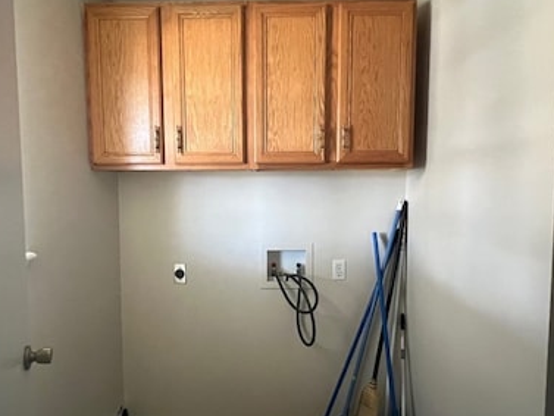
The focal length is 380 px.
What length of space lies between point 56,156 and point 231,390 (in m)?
1.62

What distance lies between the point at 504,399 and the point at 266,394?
142 centimetres

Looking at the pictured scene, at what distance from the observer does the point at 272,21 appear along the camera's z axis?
191cm

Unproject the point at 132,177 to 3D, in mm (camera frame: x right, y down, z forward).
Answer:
(-855, -180, 2247)

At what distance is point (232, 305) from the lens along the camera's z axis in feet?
7.47

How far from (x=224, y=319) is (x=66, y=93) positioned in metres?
1.45

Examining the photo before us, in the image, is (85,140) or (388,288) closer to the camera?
(85,140)

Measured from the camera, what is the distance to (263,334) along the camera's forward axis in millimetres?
2283

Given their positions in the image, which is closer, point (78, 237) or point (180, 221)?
point (78, 237)

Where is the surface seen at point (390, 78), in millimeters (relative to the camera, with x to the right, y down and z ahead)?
(546, -626, 1903)

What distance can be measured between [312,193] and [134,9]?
4.34 ft

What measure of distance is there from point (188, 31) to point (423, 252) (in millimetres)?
1604

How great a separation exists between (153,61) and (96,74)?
0.29 m

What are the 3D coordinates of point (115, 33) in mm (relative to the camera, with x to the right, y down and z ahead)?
(-805, -864, 1905)

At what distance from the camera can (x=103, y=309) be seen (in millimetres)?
2021

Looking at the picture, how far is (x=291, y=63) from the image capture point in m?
1.91

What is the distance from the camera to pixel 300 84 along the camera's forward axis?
1916 mm

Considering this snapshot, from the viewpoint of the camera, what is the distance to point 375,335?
2.26m

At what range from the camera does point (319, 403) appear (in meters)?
2.28

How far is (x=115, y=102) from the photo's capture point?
6.29 ft
